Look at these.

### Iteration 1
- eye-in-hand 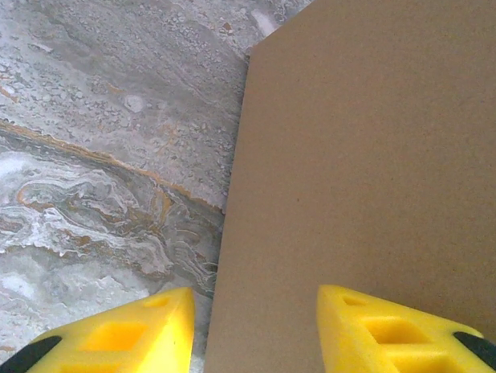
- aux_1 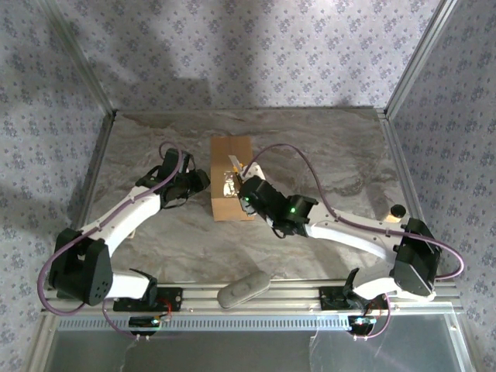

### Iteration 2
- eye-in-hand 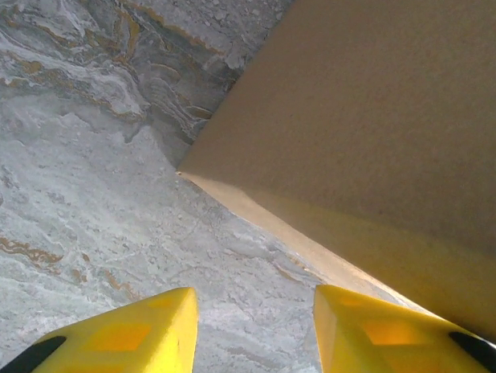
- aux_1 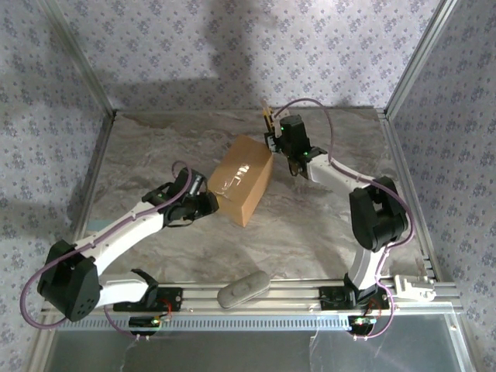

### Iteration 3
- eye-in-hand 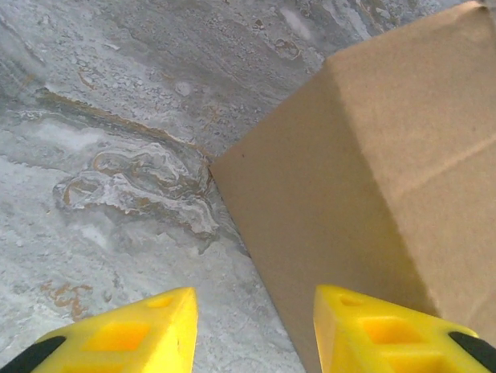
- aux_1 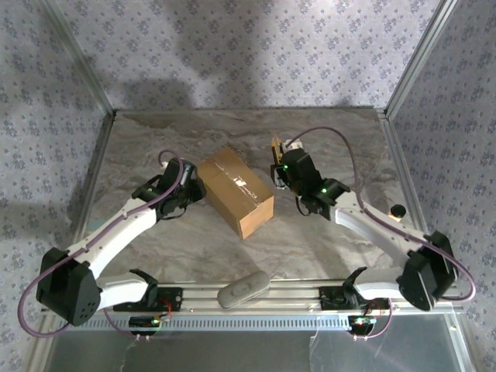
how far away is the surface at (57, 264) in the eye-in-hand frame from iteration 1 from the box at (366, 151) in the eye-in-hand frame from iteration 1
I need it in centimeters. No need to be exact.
17 cm

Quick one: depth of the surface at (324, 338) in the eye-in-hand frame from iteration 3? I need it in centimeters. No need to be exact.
8 cm

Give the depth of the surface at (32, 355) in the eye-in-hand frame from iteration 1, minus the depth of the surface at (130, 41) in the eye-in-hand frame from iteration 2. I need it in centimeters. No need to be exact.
-10 cm

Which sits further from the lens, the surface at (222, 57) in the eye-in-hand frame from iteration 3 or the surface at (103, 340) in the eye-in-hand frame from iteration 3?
the surface at (222, 57) in the eye-in-hand frame from iteration 3

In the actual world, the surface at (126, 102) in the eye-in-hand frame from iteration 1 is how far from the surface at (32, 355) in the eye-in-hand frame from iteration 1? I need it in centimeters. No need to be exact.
16 cm

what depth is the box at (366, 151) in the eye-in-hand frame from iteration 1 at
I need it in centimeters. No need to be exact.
11 cm

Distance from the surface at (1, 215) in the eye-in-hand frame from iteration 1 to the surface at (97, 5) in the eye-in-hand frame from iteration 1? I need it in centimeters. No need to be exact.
13 cm

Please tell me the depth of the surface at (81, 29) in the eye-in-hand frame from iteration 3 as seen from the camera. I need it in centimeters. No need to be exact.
21 cm

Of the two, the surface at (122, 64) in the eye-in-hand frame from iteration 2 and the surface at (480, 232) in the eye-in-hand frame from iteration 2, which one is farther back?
the surface at (122, 64) in the eye-in-hand frame from iteration 2

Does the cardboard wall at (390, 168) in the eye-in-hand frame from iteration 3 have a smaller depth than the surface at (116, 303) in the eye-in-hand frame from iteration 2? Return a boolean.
true

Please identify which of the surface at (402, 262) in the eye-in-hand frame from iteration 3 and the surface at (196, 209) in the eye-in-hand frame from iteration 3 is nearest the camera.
the surface at (402, 262) in the eye-in-hand frame from iteration 3

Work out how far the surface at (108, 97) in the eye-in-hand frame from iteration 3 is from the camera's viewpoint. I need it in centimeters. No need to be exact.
21 cm

